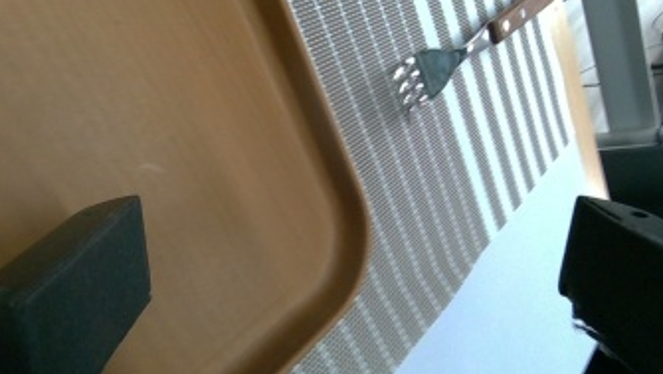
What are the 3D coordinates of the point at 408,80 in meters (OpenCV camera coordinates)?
(0.035, -0.049, 0.200)

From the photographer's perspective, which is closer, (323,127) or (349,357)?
(323,127)

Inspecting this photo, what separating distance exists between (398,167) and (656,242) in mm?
125

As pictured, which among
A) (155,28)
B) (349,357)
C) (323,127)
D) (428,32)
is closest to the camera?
(155,28)

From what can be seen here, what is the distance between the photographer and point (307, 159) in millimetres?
155

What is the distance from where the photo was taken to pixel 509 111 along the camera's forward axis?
26.8cm

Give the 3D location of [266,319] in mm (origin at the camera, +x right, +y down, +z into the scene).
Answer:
(-22, 45, 144)

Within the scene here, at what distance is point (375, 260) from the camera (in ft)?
0.61

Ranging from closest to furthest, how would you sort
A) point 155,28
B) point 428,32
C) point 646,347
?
point 646,347 < point 155,28 < point 428,32

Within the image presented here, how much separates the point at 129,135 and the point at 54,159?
1.9 centimetres

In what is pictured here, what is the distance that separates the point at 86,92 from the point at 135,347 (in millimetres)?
70

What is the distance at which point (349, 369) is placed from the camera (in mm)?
175

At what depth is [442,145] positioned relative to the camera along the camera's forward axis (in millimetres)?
219

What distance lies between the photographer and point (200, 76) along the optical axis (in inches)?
5.07

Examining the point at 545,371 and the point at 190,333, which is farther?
the point at 545,371

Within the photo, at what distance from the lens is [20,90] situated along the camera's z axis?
0.10 meters

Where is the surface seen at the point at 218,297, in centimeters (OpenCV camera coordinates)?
(-3.5, 3.4, 13.2)

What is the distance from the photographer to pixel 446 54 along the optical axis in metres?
0.22

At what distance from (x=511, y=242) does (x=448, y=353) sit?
8.5cm

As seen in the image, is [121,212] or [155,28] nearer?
[121,212]

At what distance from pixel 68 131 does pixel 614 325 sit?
12.8 cm

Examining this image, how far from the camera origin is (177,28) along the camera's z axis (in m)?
0.12

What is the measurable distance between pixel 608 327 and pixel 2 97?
0.456ft
